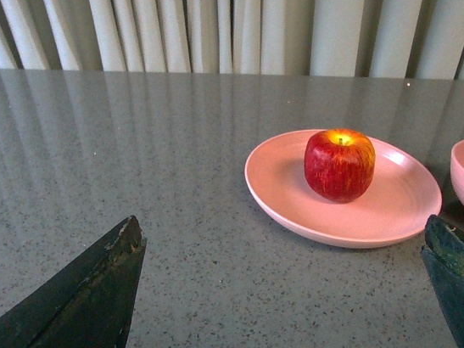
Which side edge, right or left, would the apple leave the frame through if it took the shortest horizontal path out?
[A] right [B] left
[A]
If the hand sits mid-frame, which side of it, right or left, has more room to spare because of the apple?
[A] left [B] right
[A]
